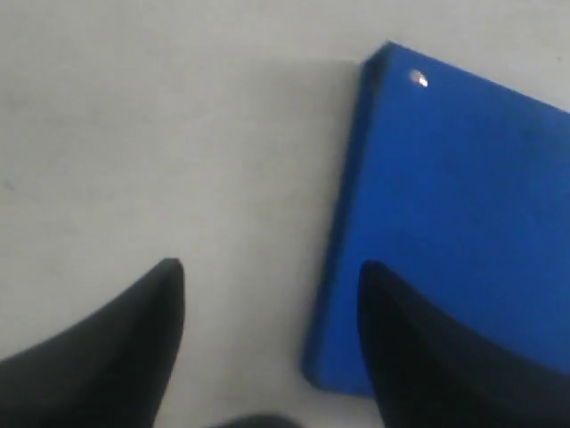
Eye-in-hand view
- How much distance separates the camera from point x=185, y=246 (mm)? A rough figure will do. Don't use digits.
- One hundred sixty-seven millimetres
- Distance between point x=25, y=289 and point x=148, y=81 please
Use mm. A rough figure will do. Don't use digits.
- Eighty-nine millimetres
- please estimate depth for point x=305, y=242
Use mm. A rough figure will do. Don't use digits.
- One hundred eighty-three millimetres
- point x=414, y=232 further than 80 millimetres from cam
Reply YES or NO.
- YES
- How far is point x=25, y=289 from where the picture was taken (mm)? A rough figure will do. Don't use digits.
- One hundred forty-seven millimetres
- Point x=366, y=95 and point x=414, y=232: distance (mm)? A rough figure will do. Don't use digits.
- Sixty-five millimetres
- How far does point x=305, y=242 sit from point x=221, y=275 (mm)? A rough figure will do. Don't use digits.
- Thirty-eight millimetres
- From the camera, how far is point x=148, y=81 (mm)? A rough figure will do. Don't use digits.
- One hundred seventy-nine millimetres
